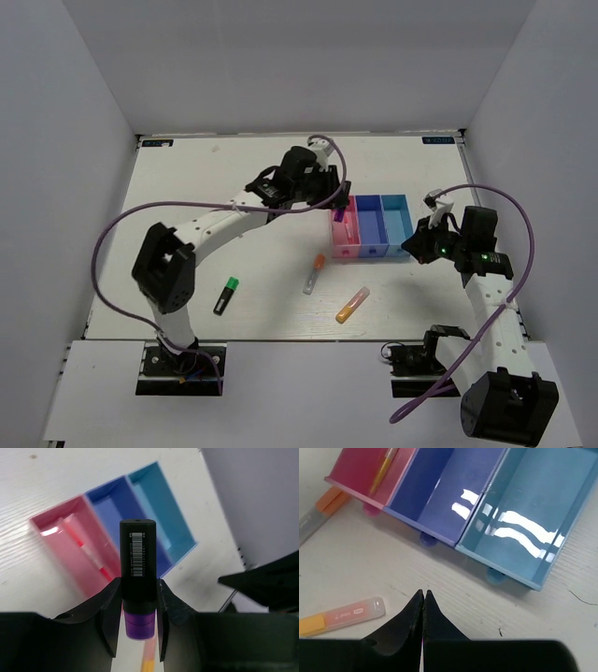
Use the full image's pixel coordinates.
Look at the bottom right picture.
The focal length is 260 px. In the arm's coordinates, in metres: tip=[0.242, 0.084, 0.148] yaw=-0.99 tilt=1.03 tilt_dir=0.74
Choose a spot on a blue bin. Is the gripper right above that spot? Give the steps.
Blue bin: pixel (448, 471)
Going straight down, the gripper lands at: (461, 596)
Gap right in the picture: about -0.014 m
Gap up in the picture: about 0.142 m
Picture right, in the arm's axes = (cos(yaw), sin(yaw)) = (cos(-0.99), sin(-0.99)) = (0.549, -0.836)
Picture up, in the arm's axes = (-sin(yaw), cos(yaw)) = (0.836, 0.549)
Move = gap right * picture right + gap up * picture up = -0.014 * (0.549, -0.836) + 0.142 * (0.836, 0.549) = (0.111, 0.090) m
Goal = tip + move = (0.242, 0.084) + (0.111, 0.090) = (0.353, 0.174) m
Distance to move = sqrt(0.111^2 + 0.090^2) = 0.143 m
Lined up (within 0.02 m)? 0.143 >= 0.02, so no
